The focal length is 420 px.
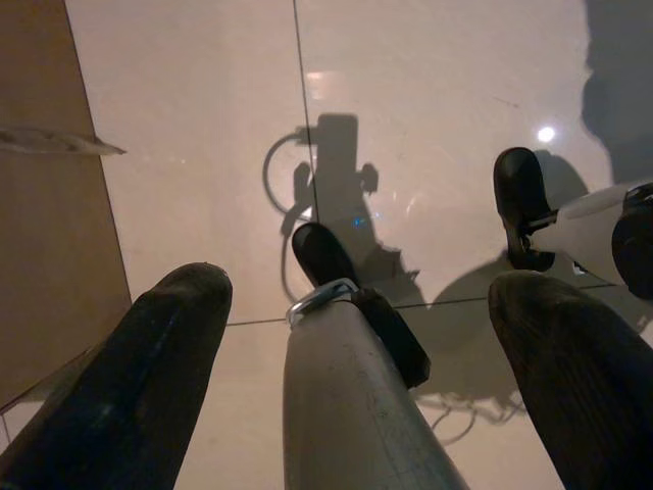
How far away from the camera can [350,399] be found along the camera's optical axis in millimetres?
166

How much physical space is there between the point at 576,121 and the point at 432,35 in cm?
24.1

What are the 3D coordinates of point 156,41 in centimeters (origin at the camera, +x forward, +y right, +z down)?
(56.6, -23.4, -28.0)

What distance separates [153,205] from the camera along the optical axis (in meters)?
0.615

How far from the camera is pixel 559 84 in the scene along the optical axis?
577mm

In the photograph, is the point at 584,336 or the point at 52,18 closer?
the point at 584,336

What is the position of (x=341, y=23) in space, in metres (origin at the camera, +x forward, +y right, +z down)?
(0.564, 0.019, -0.303)

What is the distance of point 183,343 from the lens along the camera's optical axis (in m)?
0.072

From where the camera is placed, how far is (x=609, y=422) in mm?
64

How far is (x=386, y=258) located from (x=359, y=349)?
16.89 inches

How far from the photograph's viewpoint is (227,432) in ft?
2.242

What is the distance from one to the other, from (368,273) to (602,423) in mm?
573

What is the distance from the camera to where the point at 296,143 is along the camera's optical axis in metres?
0.597

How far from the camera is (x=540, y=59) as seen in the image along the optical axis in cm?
57.0

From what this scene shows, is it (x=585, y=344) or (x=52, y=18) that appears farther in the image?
(x=52, y=18)

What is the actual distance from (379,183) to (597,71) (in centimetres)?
33.9
